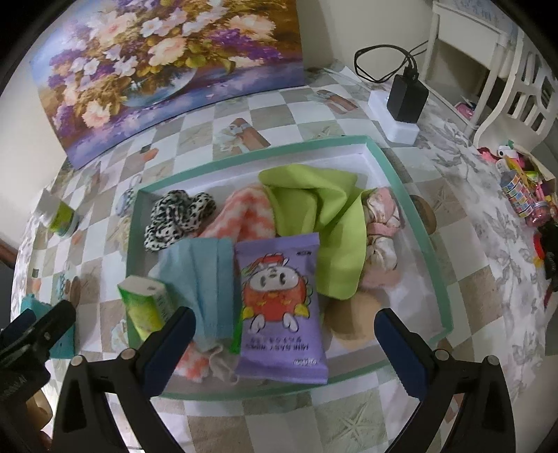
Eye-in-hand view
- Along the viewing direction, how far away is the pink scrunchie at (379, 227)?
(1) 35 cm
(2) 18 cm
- 2
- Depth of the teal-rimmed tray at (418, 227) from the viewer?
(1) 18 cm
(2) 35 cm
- 1
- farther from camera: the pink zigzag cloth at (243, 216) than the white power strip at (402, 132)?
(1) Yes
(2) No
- 2
